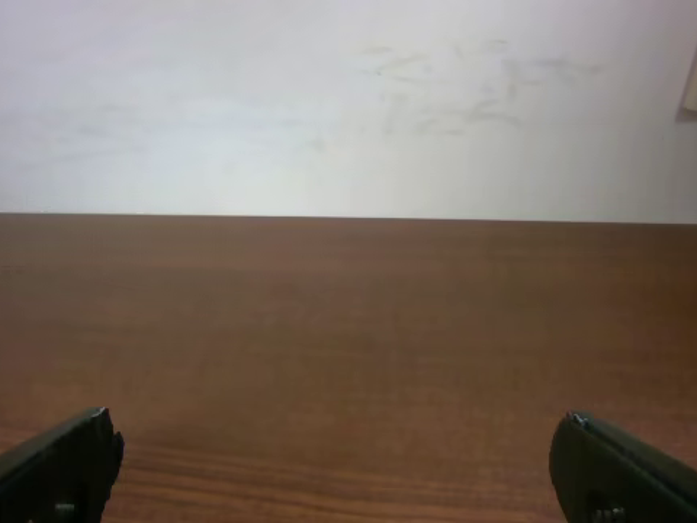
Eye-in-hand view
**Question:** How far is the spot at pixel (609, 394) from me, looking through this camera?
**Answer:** Approx. 346 millimeters

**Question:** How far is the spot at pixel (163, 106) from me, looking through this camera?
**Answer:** Approx. 584 millimeters

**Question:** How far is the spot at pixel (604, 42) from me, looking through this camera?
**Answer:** Approx. 517 millimeters

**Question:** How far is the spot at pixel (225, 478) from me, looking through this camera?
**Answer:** Approx. 285 millimeters

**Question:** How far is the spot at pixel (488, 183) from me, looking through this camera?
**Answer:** Approx. 602 millimeters

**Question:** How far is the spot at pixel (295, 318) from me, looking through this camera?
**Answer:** Approx. 433 millimeters

